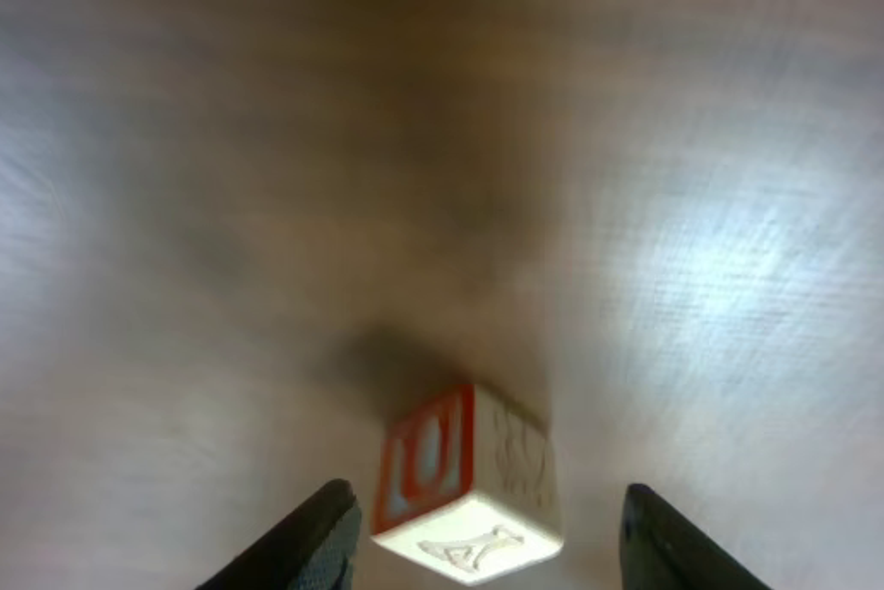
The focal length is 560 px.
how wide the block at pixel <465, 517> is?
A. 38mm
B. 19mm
A.
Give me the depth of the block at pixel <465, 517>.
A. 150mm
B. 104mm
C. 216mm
B.
